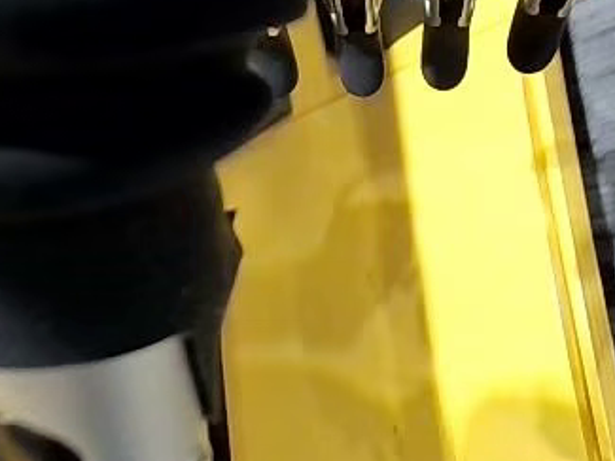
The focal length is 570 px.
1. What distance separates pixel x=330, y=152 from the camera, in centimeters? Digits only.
53.6
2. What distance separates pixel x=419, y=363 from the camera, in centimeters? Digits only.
46.4
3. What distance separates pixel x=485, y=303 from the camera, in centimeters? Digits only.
43.1
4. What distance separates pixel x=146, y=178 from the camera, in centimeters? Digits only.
5.7
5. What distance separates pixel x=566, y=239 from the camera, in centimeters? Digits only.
44.5
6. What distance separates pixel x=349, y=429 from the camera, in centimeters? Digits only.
51.5
